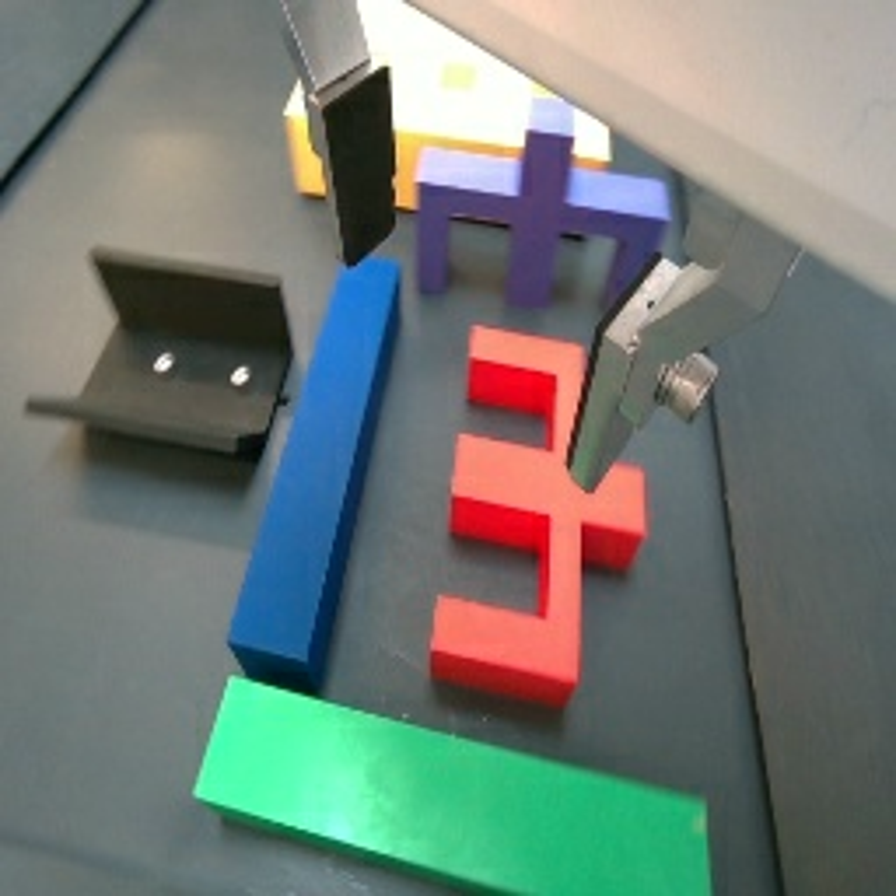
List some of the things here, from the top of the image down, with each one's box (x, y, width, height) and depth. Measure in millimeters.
yellow block: [284, 49, 325, 161], 408 mm
purple block: [416, 98, 256, 210], 336 mm
black metal bracket: [28, 248, 266, 207], 354 mm
blue rectangular block: [228, 259, 171, 431], 250 mm
red block: [430, 329, 218, 378], 287 mm
green rectangular block: [196, 679, 514, 217], 219 mm

